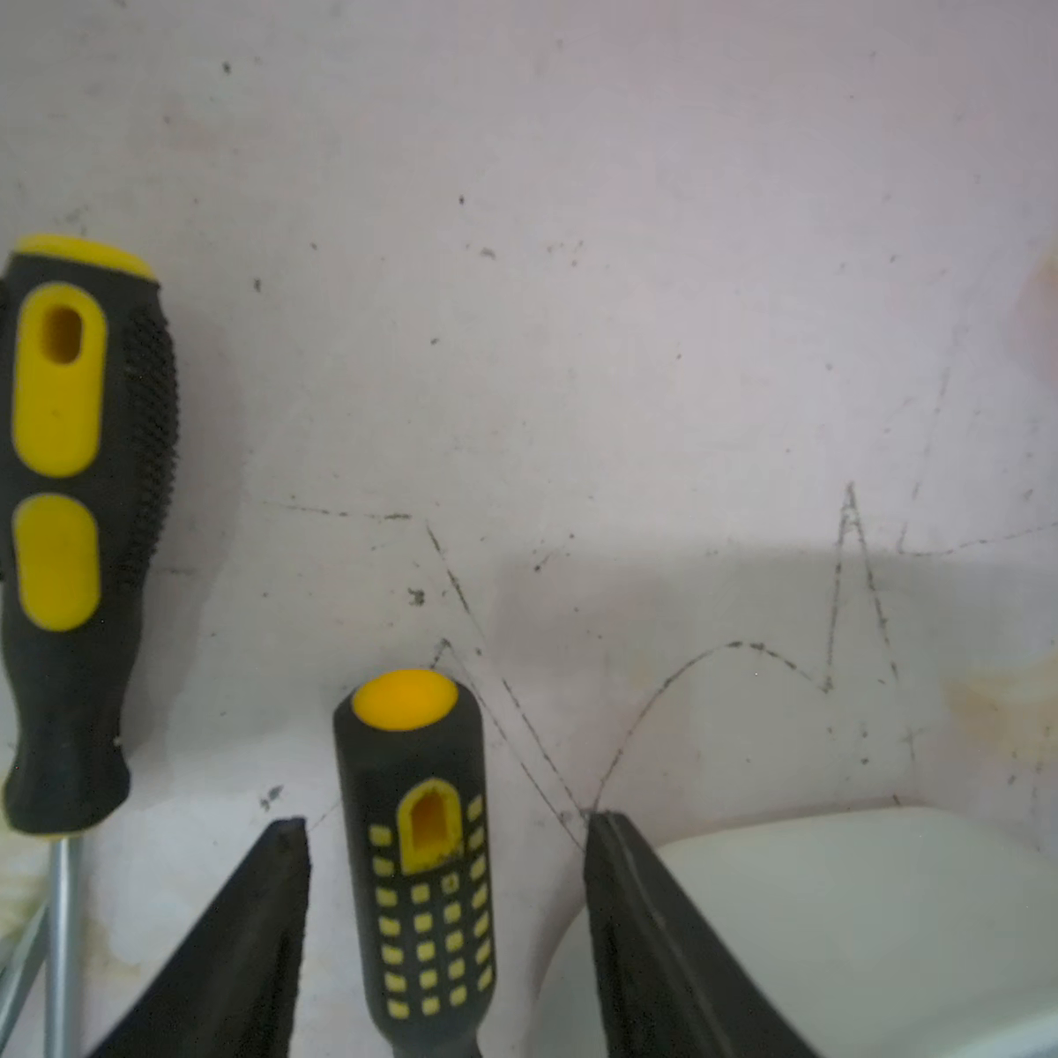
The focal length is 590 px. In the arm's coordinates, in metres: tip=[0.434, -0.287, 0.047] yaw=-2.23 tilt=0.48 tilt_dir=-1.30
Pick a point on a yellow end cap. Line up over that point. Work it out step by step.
Yellow end cap: at (402, 699)
Going straight down, the gripper lands at: (406, 762)
Error right in the picture: about -0.005 m
Error up in the picture: about 0.020 m
Picture right, in the arm's axes = (cos(yaw), sin(yaw)) = (cos(-2.23), sin(-2.23)) = (-0.612, -0.790)
Picture up, in the arm's axes = (-sin(yaw), cos(yaw)) = (0.790, -0.612)
Move = error right * picture right + error up * picture up = -0.005 * (-0.612, -0.790) + 0.020 * (0.790, -0.612) = (0.019, -0.008) m
New position = tip + move = (0.434, -0.287) + (0.019, -0.008) = (0.453, -0.295) m
Distance to move = sqrt(0.019^2 + (-0.008)^2) = 0.021 m
Lined up before the move (within 0.02 m)? 0.021 >= 0.02, so no
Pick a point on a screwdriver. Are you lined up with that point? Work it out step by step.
Screwdriver: at (73, 376)
Going straight down, the gripper lands at: (406, 762)
Error right in the picture: about -0.050 m
Error up in the picture: about 0.069 m
Picture right, in the arm's axes = (cos(yaw), sin(yaw)) = (cos(-2.23), sin(-2.23)) = (-0.612, -0.790)
Picture up, in the arm's axes = (-sin(yaw), cos(yaw)) = (0.790, -0.612)
Move = error right * picture right + error up * picture up = -0.050 * (-0.612, -0.790) + 0.069 * (0.790, -0.612) = (0.085, -0.003) m
New position = tip + move = (0.434, -0.287) + (0.085, -0.003) = (0.519, -0.290) m
Distance to move = sqrt(0.085^2 + (-0.003)^2) = 0.085 m
Lined up (within 0.02 m)? 0.085 >= 0.02, so no
